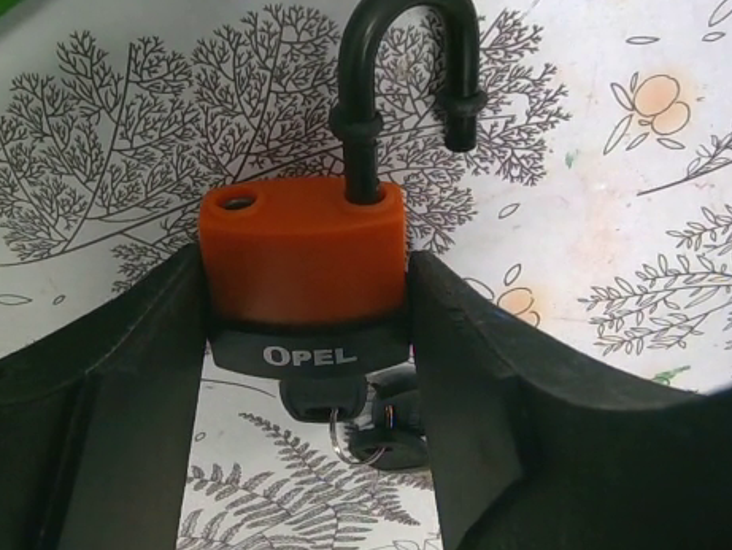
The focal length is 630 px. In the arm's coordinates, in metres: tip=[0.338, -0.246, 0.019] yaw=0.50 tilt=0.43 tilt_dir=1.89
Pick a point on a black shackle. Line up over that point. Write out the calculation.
Black shackle: at (356, 124)
Where the gripper would land: (309, 262)
Gap right in the image ≈ 0.008 m
Gap up in the image ≈ 0.041 m
Image right, in the arm's axes = (cos(yaw), sin(yaw)) = (cos(0.50), sin(0.50)) = (0.878, 0.479)
Image up, in the arm's axes = (-sin(yaw), cos(yaw)) = (-0.479, 0.878)
Move = gap right × image right + gap up × image up = 0.008 × (0.878, 0.479) + 0.041 × (-0.479, 0.878) = (-0.013, 0.040) m
Goal = tip + move = (0.338, -0.246) + (-0.013, 0.040) = (0.325, -0.206) m
Distance to move = √((-0.013)² + 0.040²) = 0.042 m
Lined up to begin with (within 0.02 m)? 0.042 ≥ 0.02, so no
